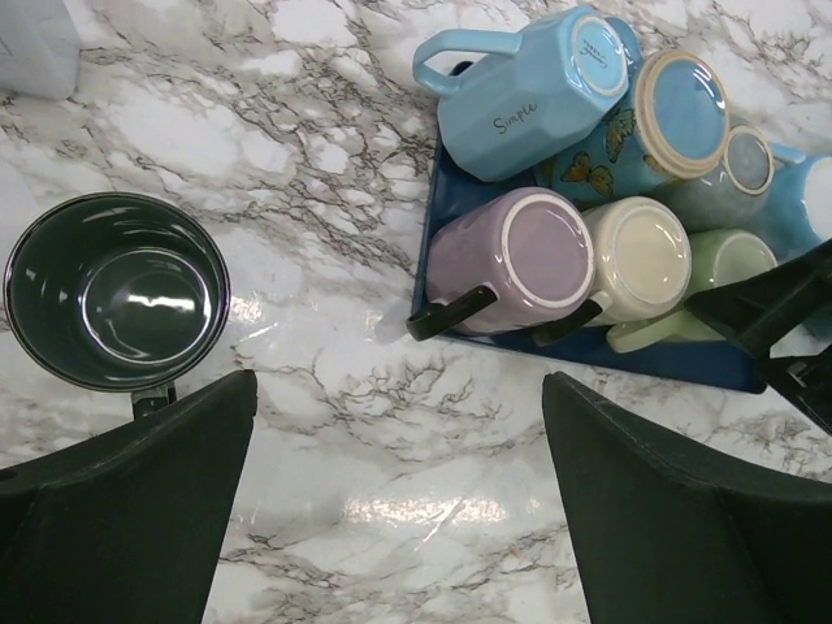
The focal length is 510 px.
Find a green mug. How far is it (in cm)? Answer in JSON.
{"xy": [117, 285], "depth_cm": 29.6}
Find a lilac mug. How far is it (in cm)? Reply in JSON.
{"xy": [510, 265], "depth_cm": 29.3}
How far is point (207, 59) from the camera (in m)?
0.330
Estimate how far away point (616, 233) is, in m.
0.332
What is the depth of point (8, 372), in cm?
28.2
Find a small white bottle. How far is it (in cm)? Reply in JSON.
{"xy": [39, 35], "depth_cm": 25.2}
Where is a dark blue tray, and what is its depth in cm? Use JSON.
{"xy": [718, 364], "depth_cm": 47.1}
